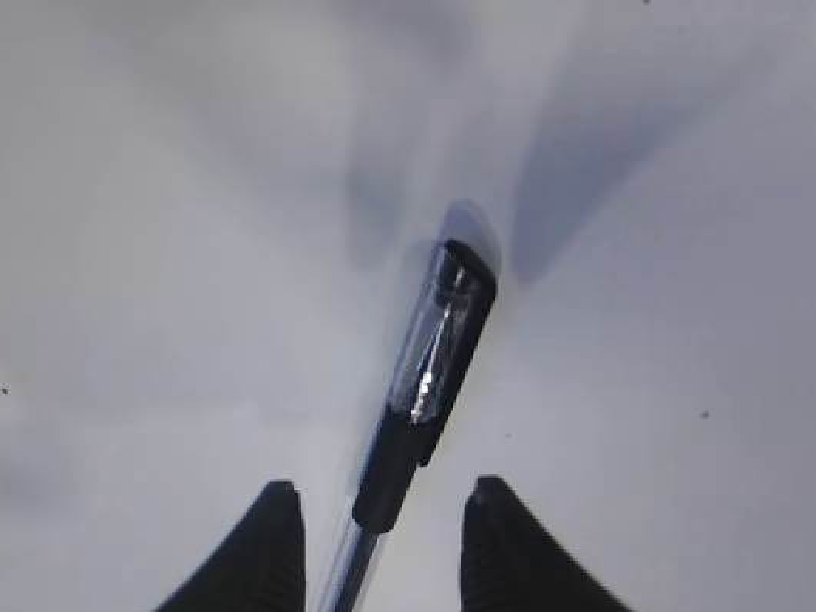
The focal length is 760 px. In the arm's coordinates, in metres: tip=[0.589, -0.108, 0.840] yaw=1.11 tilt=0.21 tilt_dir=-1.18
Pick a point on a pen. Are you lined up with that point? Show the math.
Pen: at (459, 285)
Spot straight below the gripper: (398, 365)
Offset right in the image ≈ 0.011 m
Offset up in the image ≈ 0.019 m
Image right, in the arm's axes = (cos(yaw), sin(yaw)) = (cos(1.11), sin(1.11)) = (0.445, 0.896)
Image up, in the arm's axes = (-sin(yaw), cos(yaw)) = (-0.896, 0.445)
Move = offset right · image right + offset up · image up = 0.011 · (0.445, 0.896) + 0.019 · (-0.896, 0.445) = (-0.012, 0.018) m
Goal = tip + move = (0.589, -0.108) + (-0.012, 0.018) = (0.577, -0.090) m
Length of the move = √((-0.012)² + 0.018²) = 0.022 m
Lined up (within 0.02 m)? 0.022 ≥ 0.02, so no
